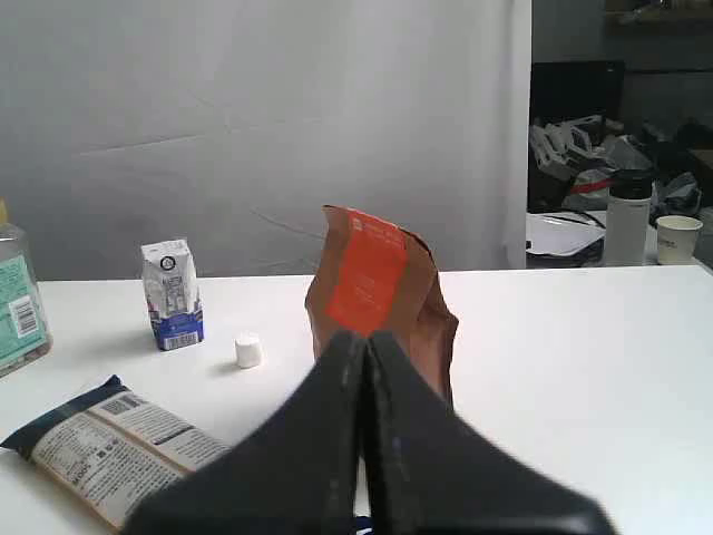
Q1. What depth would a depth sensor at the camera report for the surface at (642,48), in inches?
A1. ~177.0 inches

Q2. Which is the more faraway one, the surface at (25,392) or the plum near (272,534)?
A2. no plum visible

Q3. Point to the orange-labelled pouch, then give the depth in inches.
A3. (374,268), 14.1 inches

